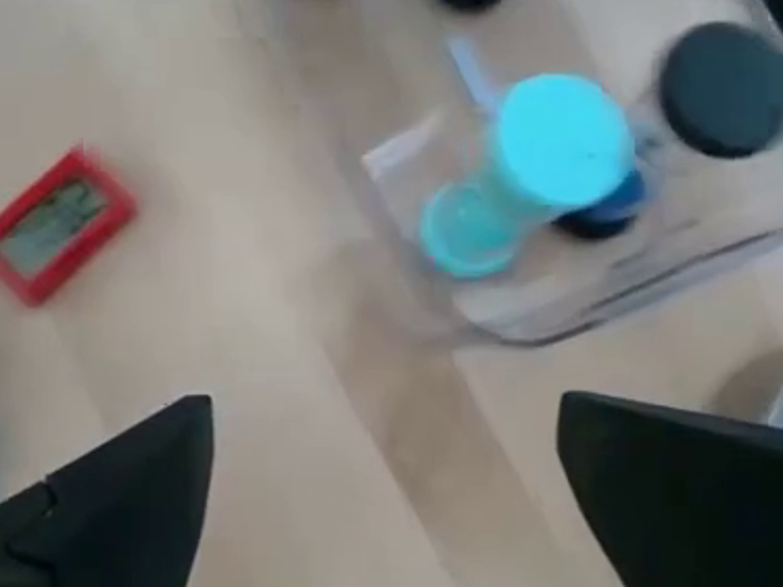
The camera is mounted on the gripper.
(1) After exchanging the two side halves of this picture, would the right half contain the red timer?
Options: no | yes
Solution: yes
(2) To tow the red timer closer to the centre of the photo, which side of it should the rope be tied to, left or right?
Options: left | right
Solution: right
